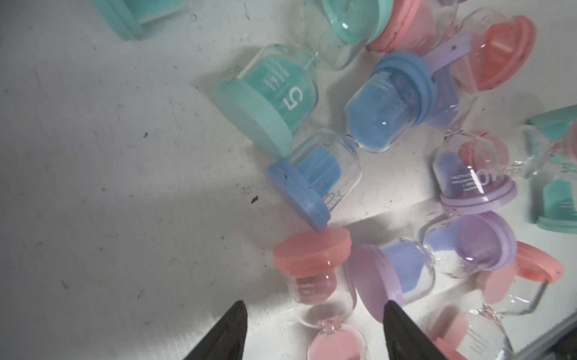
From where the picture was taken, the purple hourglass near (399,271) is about 11.5 cm away.
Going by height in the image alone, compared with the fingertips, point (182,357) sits lower.
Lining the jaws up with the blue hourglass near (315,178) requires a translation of 0.8 cm right and 4.5 cm up.
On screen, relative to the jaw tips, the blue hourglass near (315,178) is higher.
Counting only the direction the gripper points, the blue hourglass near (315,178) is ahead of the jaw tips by 3.3 cm.
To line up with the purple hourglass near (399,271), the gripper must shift right.
